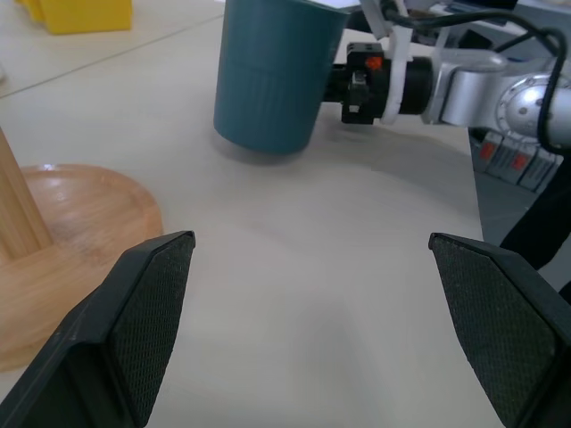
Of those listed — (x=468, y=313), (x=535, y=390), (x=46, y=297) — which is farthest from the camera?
(x=46, y=297)

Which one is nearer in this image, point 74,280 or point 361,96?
point 74,280

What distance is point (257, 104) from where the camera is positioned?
22.4 centimetres

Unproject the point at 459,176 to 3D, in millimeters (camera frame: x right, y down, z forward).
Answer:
(146, -33, 293)

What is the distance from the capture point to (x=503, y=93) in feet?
0.87

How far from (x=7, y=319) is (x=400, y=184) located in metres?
0.25

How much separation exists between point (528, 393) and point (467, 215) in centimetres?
21.2

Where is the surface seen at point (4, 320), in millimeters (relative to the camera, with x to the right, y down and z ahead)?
(-115, 44, 143)

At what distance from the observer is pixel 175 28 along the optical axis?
489mm

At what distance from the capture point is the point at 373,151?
30.0cm

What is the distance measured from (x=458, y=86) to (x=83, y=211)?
276mm

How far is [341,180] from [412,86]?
98 millimetres

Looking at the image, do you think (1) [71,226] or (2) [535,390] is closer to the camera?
(2) [535,390]

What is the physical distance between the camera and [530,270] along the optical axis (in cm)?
7.0

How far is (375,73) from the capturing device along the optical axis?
0.885 ft

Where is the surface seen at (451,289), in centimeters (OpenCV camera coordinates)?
(4.3, 1.9, 9.0)

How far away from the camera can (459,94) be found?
27.3 cm

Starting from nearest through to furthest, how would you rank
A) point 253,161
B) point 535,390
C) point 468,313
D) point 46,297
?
point 535,390 < point 468,313 < point 46,297 < point 253,161

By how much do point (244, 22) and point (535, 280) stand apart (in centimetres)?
19.8

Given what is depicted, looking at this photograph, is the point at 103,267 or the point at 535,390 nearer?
the point at 535,390

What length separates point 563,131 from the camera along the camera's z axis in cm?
24.7

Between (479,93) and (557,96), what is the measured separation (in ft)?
0.16

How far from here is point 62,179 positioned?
0.21 meters
